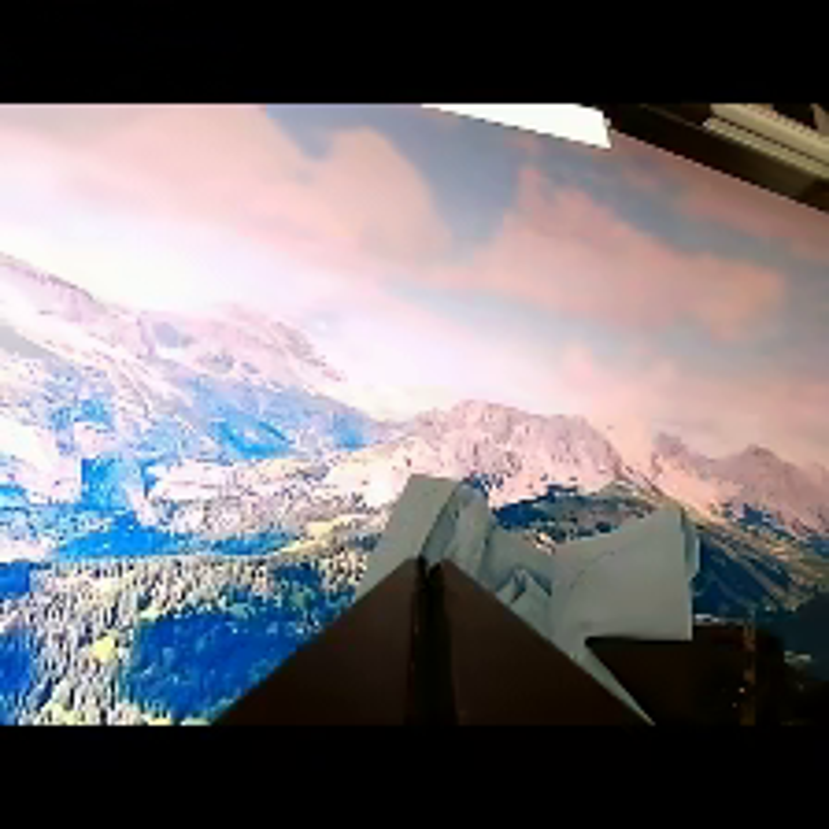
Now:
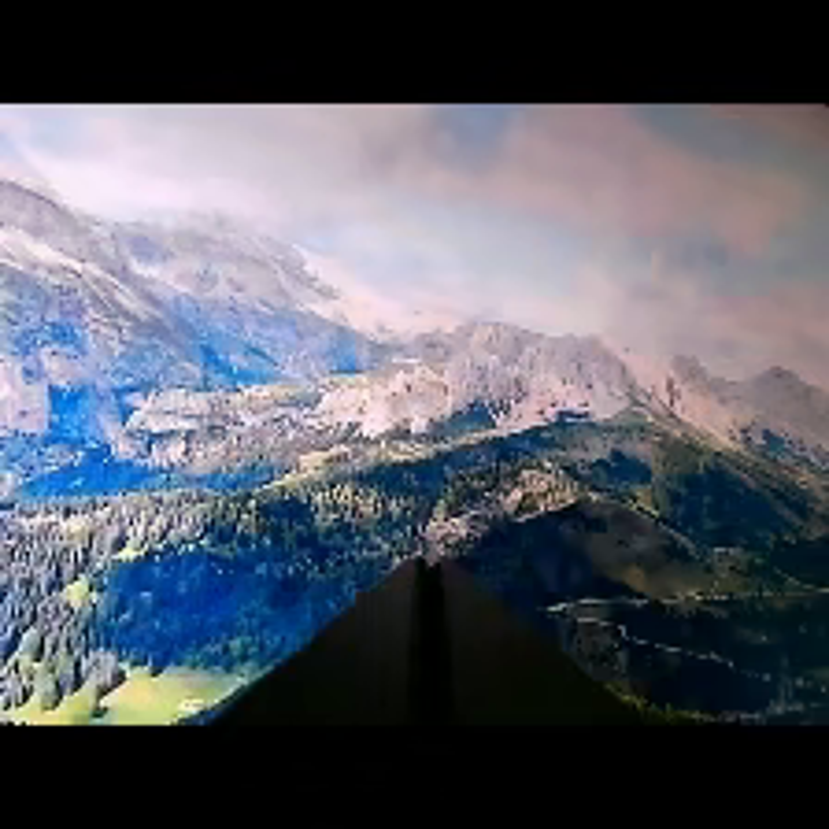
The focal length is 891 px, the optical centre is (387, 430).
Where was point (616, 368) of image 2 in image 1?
[601, 445]
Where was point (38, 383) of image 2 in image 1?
[71, 455]
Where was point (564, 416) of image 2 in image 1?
[553, 490]
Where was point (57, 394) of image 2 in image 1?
[87, 465]
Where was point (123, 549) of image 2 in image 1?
[147, 608]
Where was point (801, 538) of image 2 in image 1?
[782, 608]
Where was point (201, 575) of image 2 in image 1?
[217, 634]
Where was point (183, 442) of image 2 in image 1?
[201, 510]
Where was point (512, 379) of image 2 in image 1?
[504, 455]
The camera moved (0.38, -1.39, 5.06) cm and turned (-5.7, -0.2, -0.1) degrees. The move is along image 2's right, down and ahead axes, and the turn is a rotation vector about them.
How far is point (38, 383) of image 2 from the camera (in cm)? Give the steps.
Match in image 1: (71, 455)
Lens distortion: small
With the camera's turn undone = (71, 455) rotated by (5.7, 0.2, 0.1) degrees = (74, 366)
Disparity in x = 74 - 38 = 36 px
Pixels from centre = 74 - 387 = -313 px
Depth = (focal length · move right - pixels from centre · move ahead) / disparity = (891 · 0.38 - (-313) · 5.06) / 36 = (338.58 - (-1583.78)) / 36 = 1922.36 / 36 = 53.4 cm
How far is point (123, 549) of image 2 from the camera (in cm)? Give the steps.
Match in image 1: (147, 608)
Lens distortion: small
With the camera's turn undone = (147, 608) rotated by (5.7, 0.2, 0.1) degrees = (154, 517)
Disparity in y = 517 - 549 = -32 px
Pixels from centre = 517 - 430 = 87 px
Depth = (focal length · move down - pixels from centre · move ahead) / disparity = (891 · (-1.39) - 87 · 5.06) / (-32) = (-1238.49 - 440.22) / (-32) = -1678.71 / (-32) = 52.5 cm
